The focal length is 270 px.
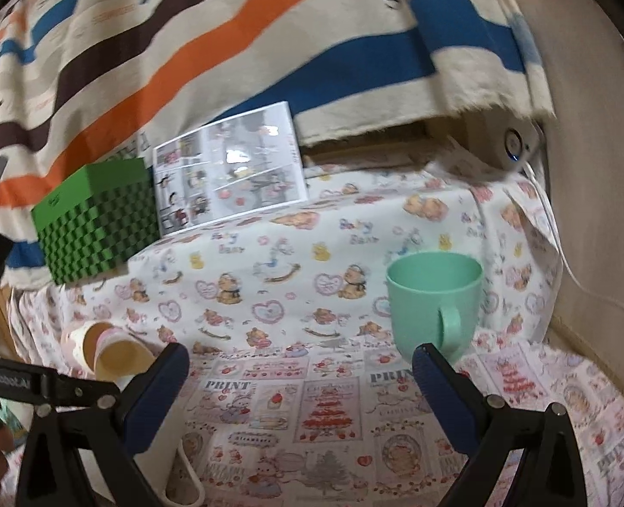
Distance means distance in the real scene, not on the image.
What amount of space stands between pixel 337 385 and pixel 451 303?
0.413 feet

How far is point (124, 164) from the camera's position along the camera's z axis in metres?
0.283

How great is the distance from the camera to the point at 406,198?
244mm

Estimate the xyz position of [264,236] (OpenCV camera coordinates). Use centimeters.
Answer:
(-4.6, -1.7, 25.5)

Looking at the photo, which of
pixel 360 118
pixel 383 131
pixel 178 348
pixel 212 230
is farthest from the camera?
pixel 383 131

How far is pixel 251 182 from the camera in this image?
34.5 centimetres

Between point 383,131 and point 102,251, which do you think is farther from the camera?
point 383,131

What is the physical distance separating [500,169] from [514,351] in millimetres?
240

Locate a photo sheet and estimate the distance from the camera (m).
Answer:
[230, 167], 0.345 m

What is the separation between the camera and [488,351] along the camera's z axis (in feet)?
0.690

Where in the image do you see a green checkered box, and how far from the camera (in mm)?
[94,228], 233 mm

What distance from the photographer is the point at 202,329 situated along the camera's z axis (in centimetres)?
29.8

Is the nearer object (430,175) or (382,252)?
(382,252)

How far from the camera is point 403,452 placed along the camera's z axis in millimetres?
139

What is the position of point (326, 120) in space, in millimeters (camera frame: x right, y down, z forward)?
(19, -163, 295)

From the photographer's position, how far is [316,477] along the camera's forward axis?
0.437 ft

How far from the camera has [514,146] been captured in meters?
0.248

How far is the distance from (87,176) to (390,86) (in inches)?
13.85

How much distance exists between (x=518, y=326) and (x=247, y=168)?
44.3 centimetres
